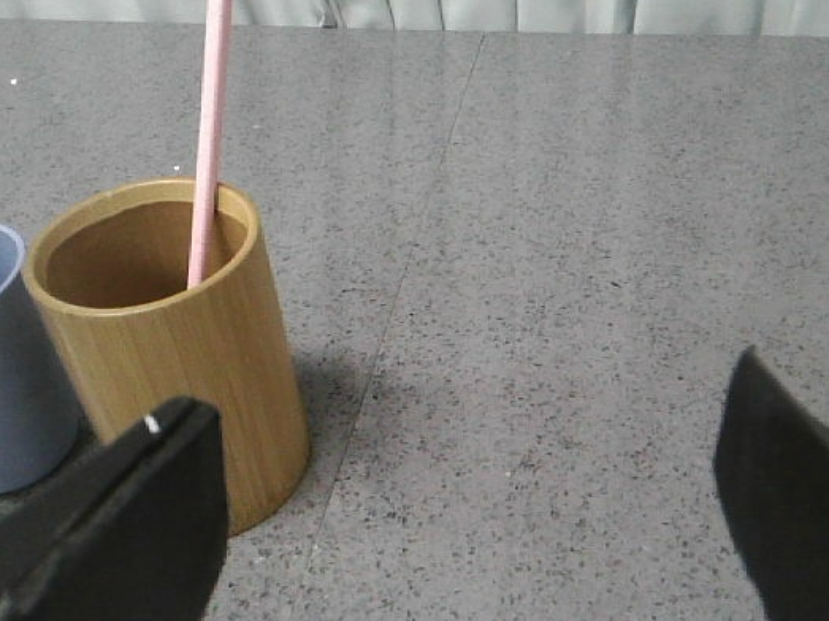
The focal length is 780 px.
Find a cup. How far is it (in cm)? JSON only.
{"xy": [13, 406], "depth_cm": 32.5}
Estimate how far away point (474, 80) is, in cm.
66.4
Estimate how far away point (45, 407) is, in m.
0.341
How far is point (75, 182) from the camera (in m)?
0.561
